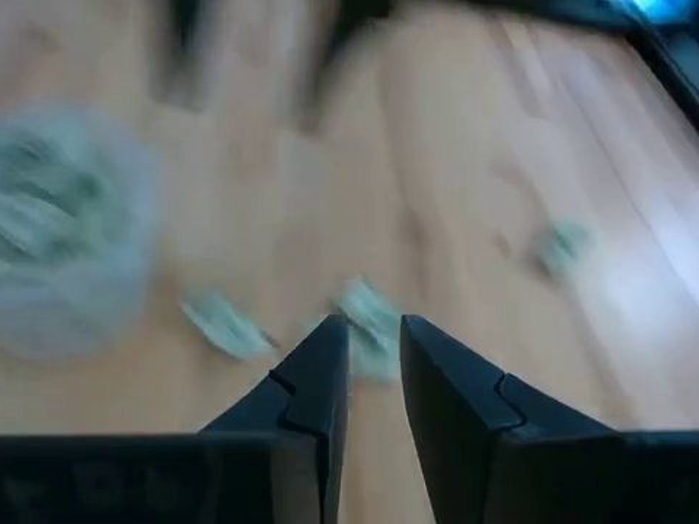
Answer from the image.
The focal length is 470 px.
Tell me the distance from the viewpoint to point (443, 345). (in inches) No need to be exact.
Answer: 4 inches, roughly.
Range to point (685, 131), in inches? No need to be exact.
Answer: The depth is 20 inches.
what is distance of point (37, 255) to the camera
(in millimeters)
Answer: The camera is 171 millimeters from point (37, 255).
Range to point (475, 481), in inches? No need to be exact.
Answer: 3 inches.
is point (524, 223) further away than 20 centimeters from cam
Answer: yep
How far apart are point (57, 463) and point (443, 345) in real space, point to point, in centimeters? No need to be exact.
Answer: Straight line: 7 centimeters.
